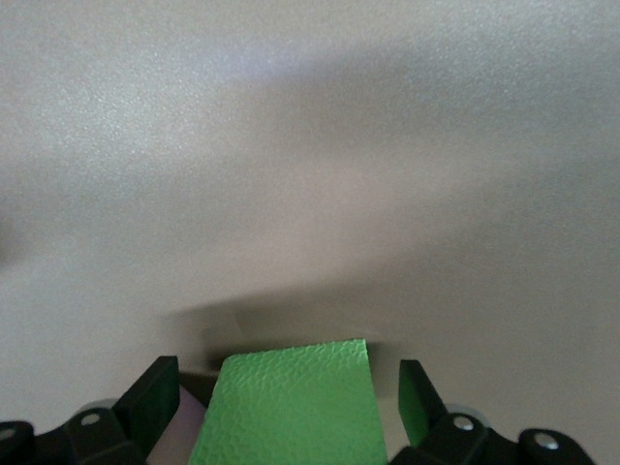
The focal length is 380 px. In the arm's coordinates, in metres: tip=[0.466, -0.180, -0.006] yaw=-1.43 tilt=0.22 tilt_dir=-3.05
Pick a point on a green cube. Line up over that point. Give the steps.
Green cube: at (292, 408)
Going straight down, the gripper lands at: (289, 377)
Offset right in the picture: about 0.004 m
Offset up in the picture: about 0.018 m (measured parallel to the ground, though from here the point appears below the landing spot)
Picture right, in the arm's axes = (cos(yaw), sin(yaw)) = (cos(-1.43), sin(-1.43)) = (0.140, -0.990)
Picture up, in the arm's axes = (-sin(yaw), cos(yaw)) = (0.990, 0.140)
Move = offset right * picture right + offset up * picture up = 0.004 * (0.140, -0.990) + 0.018 * (0.990, 0.140) = (0.018, -0.001) m
Target = tip + move = (0.466, -0.180) + (0.018, -0.001) = (0.484, -0.181) m
Distance to move = sqrt(0.018^2 + (-0.001)^2) = 0.018 m
Lined up already (within 0.02 m)? 0.018 < 0.02, so yes
